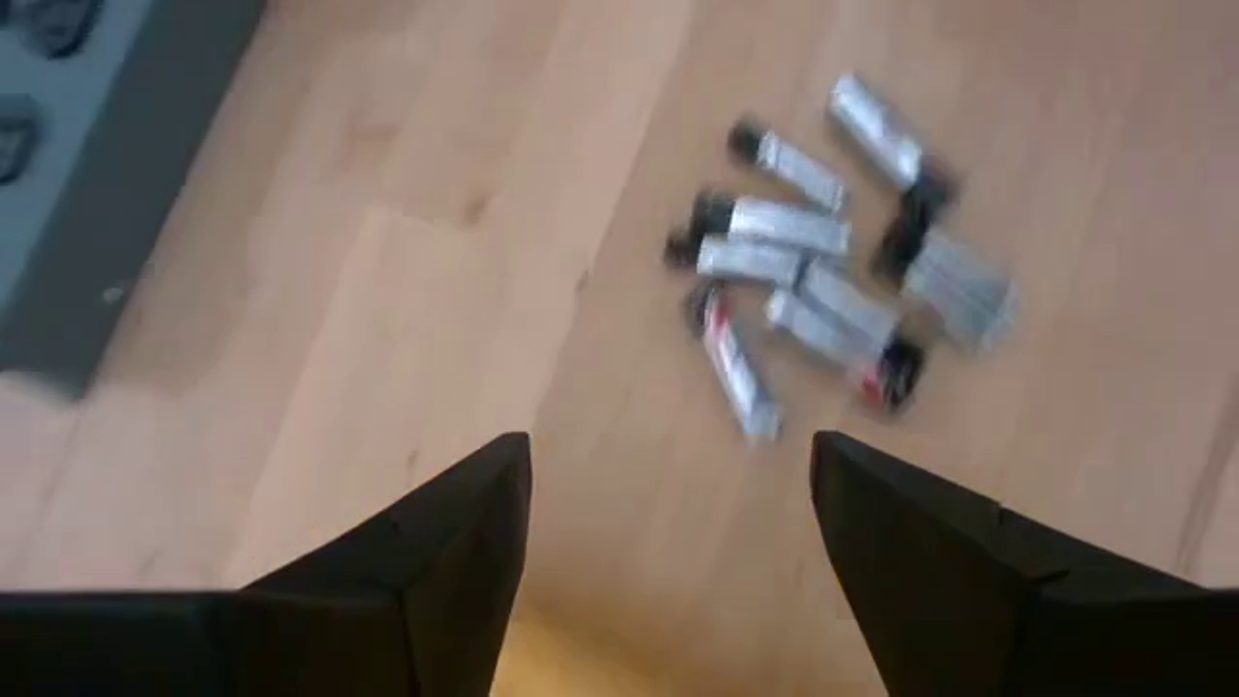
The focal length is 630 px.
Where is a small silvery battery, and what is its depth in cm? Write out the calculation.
Position in the image: (755, 219)
Edge pixels: (694, 209), (848, 241)
Size in pixels = sqrt((848 - 694)**2 + (241 - 209)**2) = 157 px
True size ~ 4.9 cm
Depth = focal length * true size / size in pixels = 630 * 4.9 / 157 = 19.7 cm
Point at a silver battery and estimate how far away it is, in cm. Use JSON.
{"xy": [866, 117], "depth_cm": 19.3}
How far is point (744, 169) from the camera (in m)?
0.206
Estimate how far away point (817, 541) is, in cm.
18.9
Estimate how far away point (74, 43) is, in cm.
21.5
